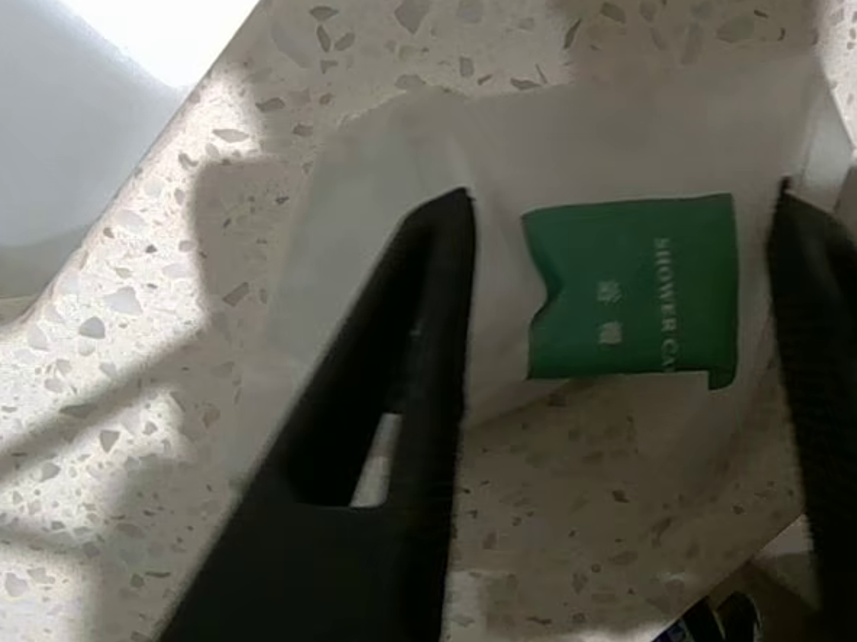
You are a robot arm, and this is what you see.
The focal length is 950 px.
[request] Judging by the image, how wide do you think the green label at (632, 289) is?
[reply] about 2.5 cm
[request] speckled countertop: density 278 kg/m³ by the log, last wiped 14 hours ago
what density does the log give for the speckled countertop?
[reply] the log gives the countertop's density as 278 kg/m³.
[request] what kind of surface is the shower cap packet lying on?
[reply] a speckled stone-like countertop
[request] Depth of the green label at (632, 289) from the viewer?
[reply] about 12.6 cm
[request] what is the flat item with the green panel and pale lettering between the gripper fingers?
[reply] a packaged shower cap
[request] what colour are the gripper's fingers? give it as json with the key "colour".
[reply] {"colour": "black"}
